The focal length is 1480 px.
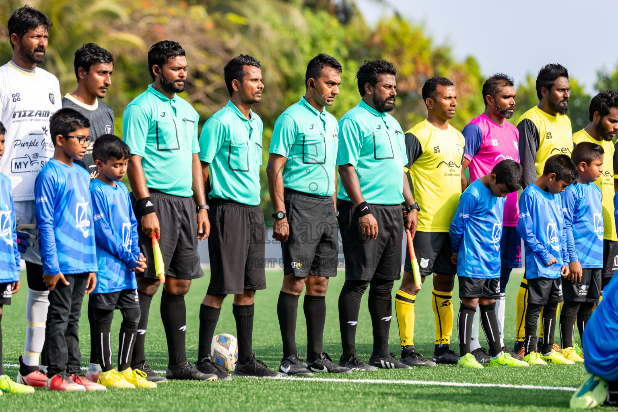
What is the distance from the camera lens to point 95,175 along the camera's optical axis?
10.9 metres

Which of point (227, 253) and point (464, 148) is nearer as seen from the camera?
point (227, 253)

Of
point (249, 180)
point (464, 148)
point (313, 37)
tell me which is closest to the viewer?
point (249, 180)

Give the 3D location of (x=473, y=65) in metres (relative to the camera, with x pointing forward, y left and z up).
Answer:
(59.97, -6.66, 5.69)

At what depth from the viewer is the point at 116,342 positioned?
15828 millimetres

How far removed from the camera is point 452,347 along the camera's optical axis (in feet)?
51.1

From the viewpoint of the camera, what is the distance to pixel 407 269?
44.4 feet

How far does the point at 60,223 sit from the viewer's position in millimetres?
9914

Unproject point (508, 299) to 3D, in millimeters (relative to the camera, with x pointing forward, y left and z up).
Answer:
(26750, -3613, -1692)

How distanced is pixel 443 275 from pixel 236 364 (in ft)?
7.99

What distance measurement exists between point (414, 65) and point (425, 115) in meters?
1.96

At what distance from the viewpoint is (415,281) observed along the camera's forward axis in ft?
42.8

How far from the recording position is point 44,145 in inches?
423

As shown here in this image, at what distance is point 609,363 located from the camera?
8.45 metres

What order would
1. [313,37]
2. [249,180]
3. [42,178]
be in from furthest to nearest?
[313,37] → [249,180] → [42,178]

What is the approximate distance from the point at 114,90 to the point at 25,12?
27681 mm

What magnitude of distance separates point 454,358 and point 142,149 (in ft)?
12.7

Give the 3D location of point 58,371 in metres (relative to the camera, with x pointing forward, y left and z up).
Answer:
(9.84, 1.67, -1.10)

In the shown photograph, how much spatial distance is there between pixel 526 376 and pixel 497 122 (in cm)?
353

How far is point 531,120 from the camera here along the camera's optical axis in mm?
14461

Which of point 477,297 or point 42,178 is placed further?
point 477,297

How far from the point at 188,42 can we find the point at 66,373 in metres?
35.0
